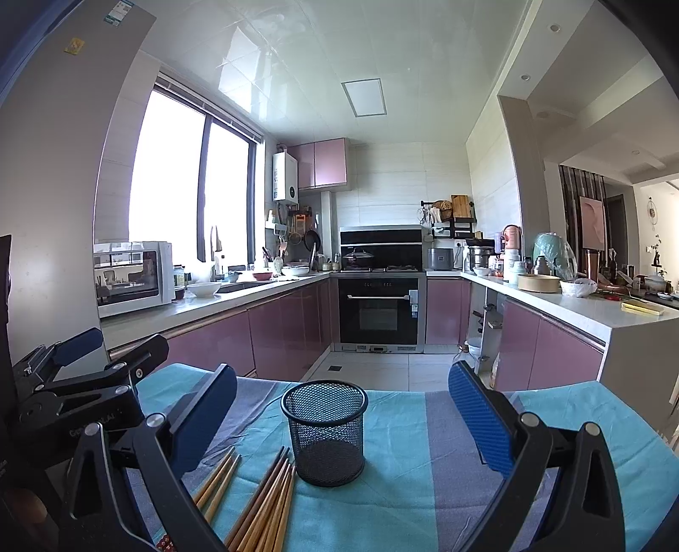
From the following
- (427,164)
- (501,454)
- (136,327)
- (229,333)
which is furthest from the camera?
(427,164)

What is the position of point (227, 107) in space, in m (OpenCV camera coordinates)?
(-0.946, -1.552, 1.598)

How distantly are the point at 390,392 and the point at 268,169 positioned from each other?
2522mm

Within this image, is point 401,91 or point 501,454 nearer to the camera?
point 501,454

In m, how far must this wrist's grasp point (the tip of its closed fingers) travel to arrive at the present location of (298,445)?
0.163

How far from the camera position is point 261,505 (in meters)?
0.190

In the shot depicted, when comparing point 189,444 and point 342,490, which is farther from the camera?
point 342,490

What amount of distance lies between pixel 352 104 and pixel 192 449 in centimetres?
244.5

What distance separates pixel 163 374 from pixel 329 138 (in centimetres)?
280.9

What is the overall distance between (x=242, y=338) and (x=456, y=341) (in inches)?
76.55

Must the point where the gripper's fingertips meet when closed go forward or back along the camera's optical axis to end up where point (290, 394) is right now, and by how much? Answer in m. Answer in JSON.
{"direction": "forward", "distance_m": 0.138}

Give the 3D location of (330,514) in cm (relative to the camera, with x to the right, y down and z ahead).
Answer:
(-1.0, 21.4, 18.6)

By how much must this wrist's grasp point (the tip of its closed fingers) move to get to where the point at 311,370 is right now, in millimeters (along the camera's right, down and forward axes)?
(-239, 578, 1910)

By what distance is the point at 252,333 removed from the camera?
3.940ft

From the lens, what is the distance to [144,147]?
3.359 feet

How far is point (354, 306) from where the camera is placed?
8.065ft

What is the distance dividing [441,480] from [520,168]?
1937 millimetres

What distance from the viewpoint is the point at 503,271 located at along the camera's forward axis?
1.586 m

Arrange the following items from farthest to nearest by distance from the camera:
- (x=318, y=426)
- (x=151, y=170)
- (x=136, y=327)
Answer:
(x=151, y=170), (x=136, y=327), (x=318, y=426)

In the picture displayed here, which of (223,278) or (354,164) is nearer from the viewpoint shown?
(223,278)

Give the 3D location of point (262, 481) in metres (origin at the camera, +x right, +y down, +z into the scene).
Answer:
(-0.088, 0.208, 0.226)

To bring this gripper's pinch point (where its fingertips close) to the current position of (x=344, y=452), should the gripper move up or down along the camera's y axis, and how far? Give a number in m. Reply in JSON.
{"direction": "down", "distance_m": 0.122}

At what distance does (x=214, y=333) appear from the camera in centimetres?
91.9

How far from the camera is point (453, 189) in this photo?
2577 mm

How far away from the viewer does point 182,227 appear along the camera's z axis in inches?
58.67

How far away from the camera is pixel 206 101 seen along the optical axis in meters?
1.370

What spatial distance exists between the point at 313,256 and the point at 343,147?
4.140 ft
